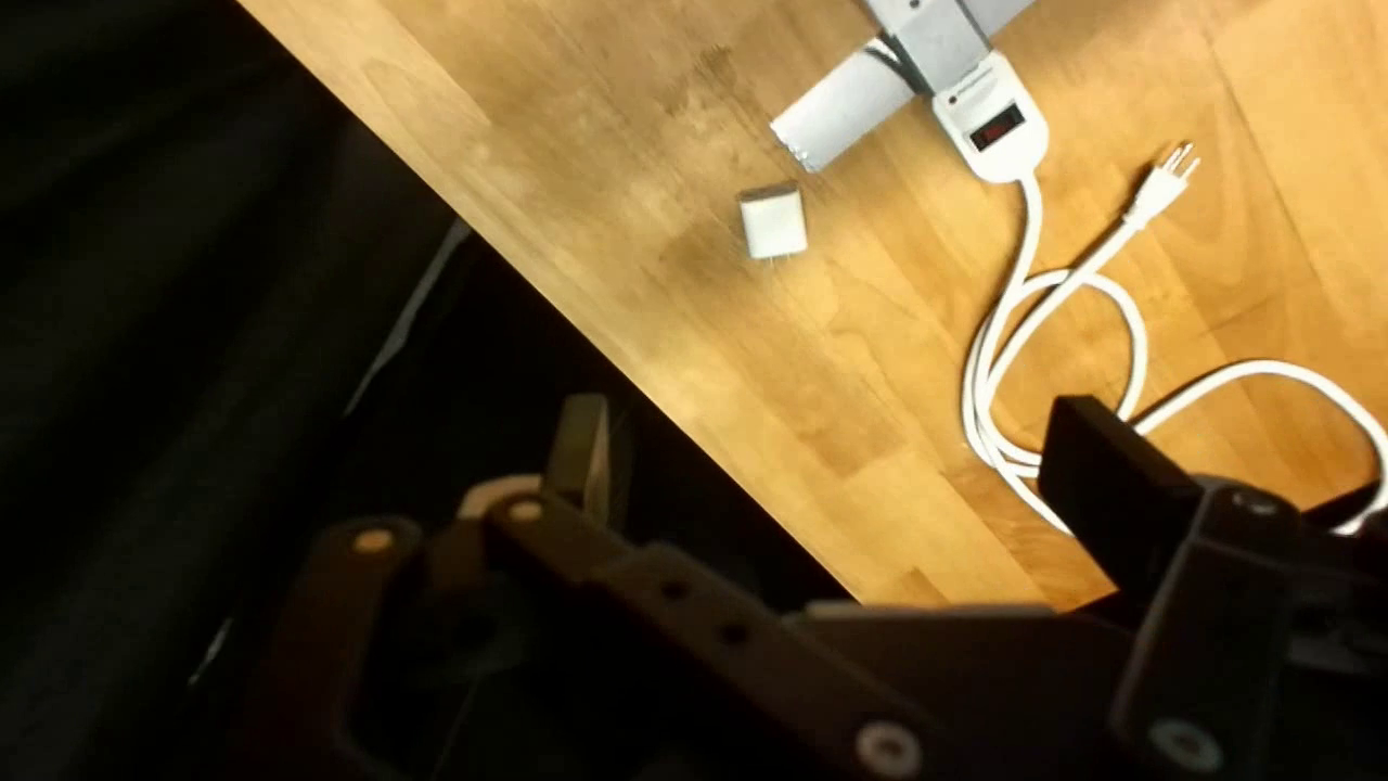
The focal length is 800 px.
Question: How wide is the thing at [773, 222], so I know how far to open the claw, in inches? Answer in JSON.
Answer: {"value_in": 1.6}

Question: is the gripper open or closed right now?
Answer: the gripper is open, with a wide gap between its fingers.

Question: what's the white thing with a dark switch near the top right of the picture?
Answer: the end of a power strip

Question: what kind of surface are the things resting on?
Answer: they're on a light brown wooden surface with a plank pattern.

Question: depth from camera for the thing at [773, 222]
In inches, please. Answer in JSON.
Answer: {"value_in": 21.4}

